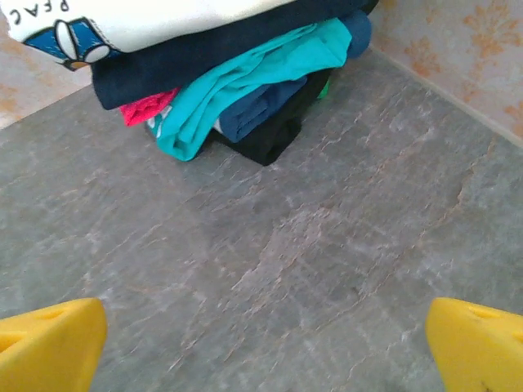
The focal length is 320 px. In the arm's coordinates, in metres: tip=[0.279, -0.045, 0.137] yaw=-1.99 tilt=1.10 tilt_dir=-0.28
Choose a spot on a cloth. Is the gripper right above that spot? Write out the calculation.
Cloth: pixel (313, 48)
Spot straight below the gripper: (323, 370)
Gap right in the image ≈ 0.027 m (measured in the arm's xy plane; from this camera angle, the point appears left of the landing spot)
Gap up in the image ≈ 0.218 m
Image right, in the arm's axes = (cos(yaw), sin(yaw)) = (cos(-1.99), sin(-1.99)) = (-0.407, -0.913)
Image up, in the arm's axes = (-sin(yaw), cos(yaw)) = (0.913, -0.407)
Move = gap right × image right + gap up × image up = 0.027 × (-0.407, -0.913) + 0.218 × (0.913, -0.407) = (0.188, -0.113) m
Target = tip + move = (0.279, -0.045) + (0.188, -0.113) = (0.467, -0.158) m
Length of the move = √(0.188² + (-0.113)²) = 0.219 m
Lined up (within 0.02 m)? 0.219 ≥ 0.02, so no
